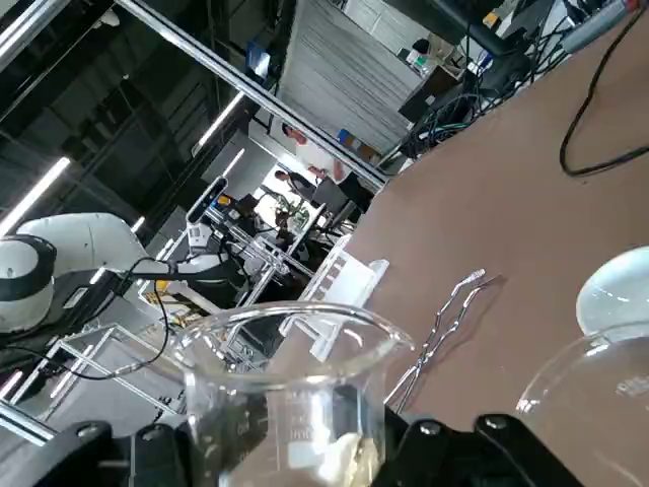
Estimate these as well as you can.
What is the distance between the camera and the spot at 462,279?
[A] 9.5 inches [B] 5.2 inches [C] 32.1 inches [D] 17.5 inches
D
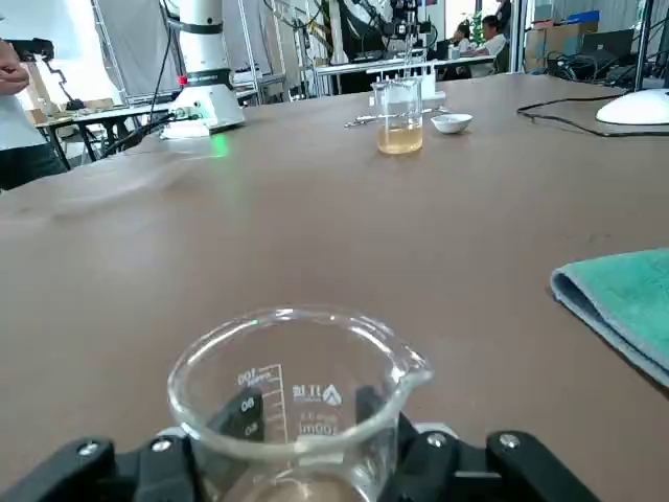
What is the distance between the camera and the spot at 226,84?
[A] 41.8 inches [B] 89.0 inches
A
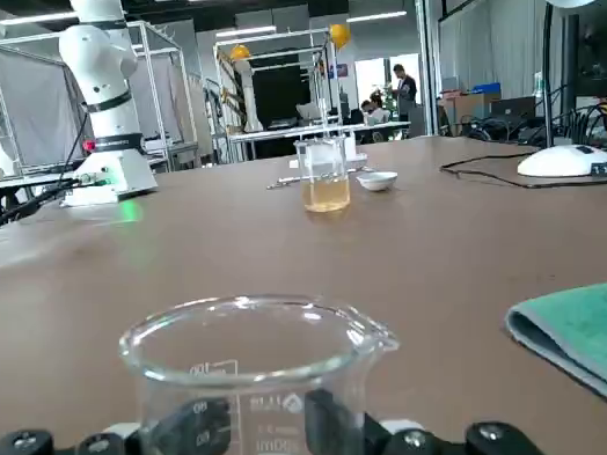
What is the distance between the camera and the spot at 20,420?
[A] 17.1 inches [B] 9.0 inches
B
